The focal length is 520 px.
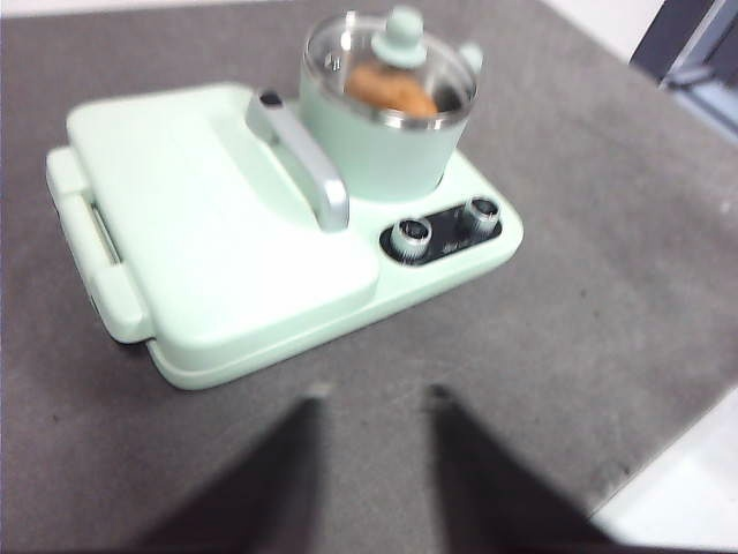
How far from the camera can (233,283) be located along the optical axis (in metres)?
0.354

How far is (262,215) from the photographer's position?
1.301 ft

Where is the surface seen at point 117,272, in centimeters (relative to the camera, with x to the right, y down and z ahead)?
(-17.3, -0.3, 34.9)

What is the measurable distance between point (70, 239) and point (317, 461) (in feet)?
1.149

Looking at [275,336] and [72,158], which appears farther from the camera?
[72,158]

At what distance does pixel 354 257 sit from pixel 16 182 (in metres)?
0.330

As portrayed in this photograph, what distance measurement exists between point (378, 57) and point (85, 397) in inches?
13.68

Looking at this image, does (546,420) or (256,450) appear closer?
(256,450)

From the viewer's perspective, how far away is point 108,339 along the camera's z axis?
0.404 m

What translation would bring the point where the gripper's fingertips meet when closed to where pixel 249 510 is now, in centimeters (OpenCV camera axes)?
(-1.9, 0.3, -4.9)

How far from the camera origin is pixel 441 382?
0.447 meters

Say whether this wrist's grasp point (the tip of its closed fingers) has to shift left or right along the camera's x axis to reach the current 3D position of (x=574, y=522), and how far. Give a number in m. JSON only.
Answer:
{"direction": "right", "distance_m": 0.025}

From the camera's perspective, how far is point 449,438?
9.4 centimetres

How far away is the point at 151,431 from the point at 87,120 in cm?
25.0

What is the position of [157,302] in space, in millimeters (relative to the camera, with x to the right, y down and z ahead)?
(-141, 16, 335)

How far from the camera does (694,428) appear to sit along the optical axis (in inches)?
18.68

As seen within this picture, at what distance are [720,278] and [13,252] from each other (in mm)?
728

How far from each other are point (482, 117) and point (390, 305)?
408mm

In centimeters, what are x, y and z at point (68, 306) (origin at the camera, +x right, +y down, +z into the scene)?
(-24.3, 2.3, 41.4)

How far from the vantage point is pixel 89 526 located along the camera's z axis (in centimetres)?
32.5

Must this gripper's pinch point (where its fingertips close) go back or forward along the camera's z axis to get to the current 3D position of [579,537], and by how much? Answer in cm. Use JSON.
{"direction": "back", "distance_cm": 5.6}

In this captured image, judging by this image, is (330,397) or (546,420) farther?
(546,420)

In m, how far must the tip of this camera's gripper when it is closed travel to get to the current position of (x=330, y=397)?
0.301

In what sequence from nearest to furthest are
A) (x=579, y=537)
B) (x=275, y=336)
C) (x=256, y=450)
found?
(x=579, y=537), (x=256, y=450), (x=275, y=336)

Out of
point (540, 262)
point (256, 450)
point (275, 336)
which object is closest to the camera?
point (256, 450)

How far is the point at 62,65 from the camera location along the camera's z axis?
59.4 centimetres

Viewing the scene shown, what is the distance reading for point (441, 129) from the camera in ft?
1.428
